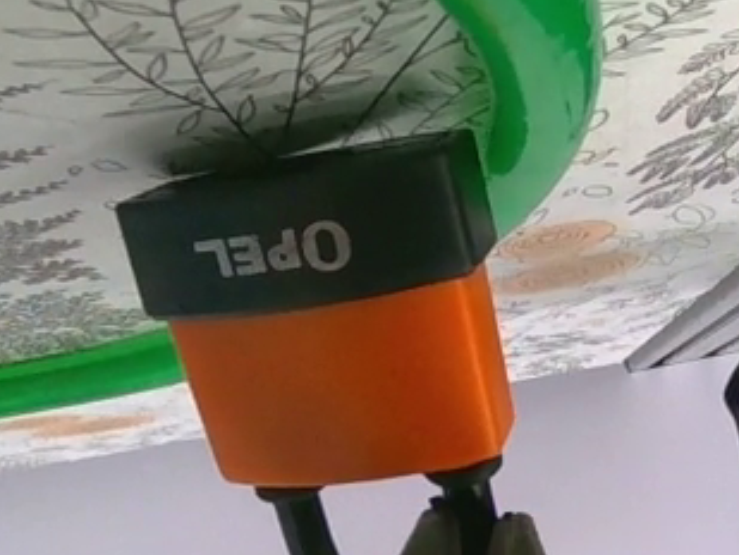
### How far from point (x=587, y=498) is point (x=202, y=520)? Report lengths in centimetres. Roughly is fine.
Roughly 21 centimetres

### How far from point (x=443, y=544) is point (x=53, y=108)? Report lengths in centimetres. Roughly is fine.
Roughly 7 centimetres

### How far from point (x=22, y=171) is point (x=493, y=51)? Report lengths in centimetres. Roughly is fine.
Roughly 7 centimetres

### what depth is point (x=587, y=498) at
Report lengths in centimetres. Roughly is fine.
Roughly 55 centimetres

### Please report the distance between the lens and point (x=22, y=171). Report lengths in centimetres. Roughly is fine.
Roughly 14 centimetres

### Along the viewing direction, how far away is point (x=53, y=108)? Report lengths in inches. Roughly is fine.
Roughly 5 inches

